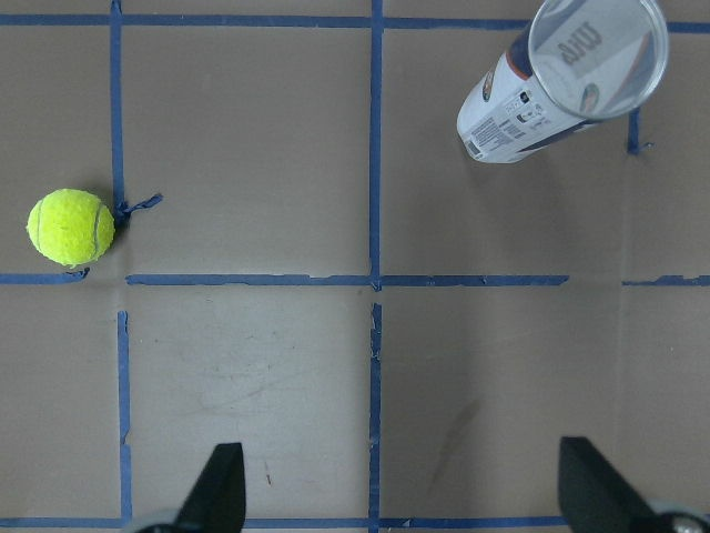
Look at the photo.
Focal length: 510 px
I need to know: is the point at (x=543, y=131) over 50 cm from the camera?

no

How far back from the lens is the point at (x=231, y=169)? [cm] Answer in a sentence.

The camera sees the point at (x=231, y=169) at a depth of 47.8 cm.

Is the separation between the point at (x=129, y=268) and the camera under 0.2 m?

no

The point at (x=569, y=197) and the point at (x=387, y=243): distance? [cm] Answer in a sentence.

distance from the point at (x=569, y=197) to the point at (x=387, y=243) is roughly 17.8 cm

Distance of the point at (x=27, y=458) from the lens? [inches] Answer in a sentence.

From the lens, the point at (x=27, y=458) is about 19.5 in away.

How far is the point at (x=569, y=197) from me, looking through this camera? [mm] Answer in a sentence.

Looking through the camera, the point at (x=569, y=197) is about 485 mm away.

